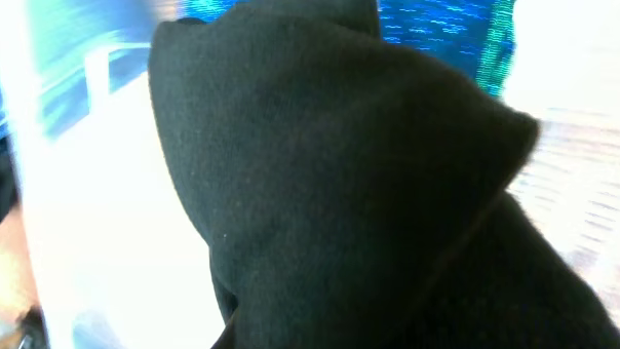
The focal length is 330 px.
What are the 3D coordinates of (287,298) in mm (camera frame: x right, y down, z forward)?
(-4, 23, 62)

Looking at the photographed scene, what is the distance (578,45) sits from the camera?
0.630ft

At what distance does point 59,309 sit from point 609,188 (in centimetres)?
61.3

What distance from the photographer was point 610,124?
19.7cm

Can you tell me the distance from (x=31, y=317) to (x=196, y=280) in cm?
33.7

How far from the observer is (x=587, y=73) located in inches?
7.63

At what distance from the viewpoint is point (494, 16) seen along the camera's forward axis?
20.0 centimetres

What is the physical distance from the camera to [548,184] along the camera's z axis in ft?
0.71

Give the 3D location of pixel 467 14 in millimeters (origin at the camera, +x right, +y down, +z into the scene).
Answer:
(96, -97, 204)

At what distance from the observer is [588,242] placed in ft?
0.71

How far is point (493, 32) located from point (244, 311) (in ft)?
0.71

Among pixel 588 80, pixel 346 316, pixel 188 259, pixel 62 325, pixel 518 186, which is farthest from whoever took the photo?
pixel 62 325

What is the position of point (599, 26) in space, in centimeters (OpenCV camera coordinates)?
(16.0, -8.2, 18.7)

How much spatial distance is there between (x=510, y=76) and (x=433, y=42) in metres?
0.05

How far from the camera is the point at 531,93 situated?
0.674 feet

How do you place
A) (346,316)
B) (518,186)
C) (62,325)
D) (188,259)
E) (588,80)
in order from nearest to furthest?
1. (346,316)
2. (588,80)
3. (518,186)
4. (188,259)
5. (62,325)

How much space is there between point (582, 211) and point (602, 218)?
0.42 inches

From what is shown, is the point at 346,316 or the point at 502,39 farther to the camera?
the point at 502,39

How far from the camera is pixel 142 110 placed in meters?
0.31

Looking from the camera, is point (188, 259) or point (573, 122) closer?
point (573, 122)

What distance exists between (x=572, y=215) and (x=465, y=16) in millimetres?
143

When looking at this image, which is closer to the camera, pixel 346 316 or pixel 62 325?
pixel 346 316

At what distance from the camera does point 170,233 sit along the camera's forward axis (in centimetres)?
34.7
